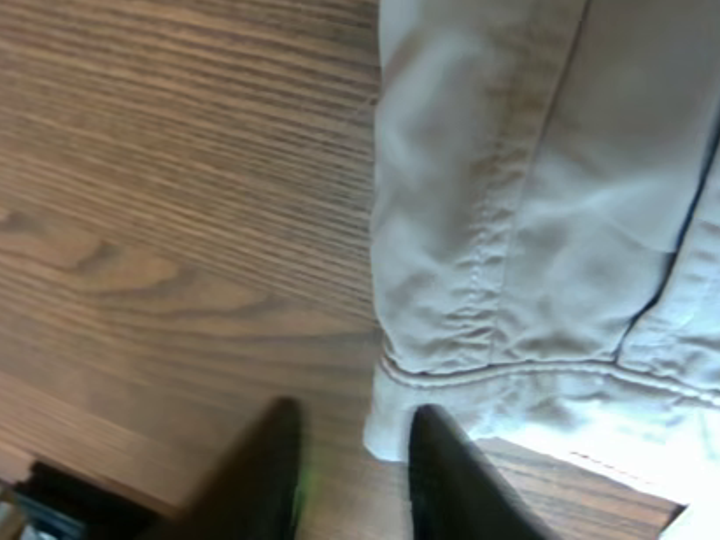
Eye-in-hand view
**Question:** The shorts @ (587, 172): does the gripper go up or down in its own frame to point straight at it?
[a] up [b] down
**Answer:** [a] up

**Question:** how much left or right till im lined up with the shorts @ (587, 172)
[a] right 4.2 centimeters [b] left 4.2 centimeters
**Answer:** [a] right 4.2 centimeters

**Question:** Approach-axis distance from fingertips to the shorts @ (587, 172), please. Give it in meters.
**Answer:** 0.026 meters

